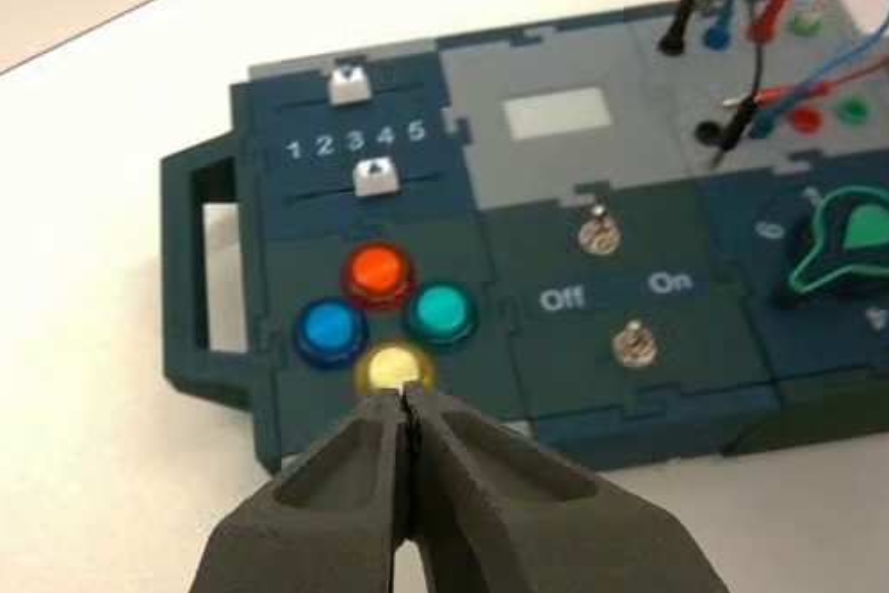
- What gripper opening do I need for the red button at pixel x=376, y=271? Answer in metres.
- Roughly 0.029 m.
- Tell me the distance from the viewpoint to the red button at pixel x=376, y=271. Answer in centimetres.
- Roughly 33.5 cm.
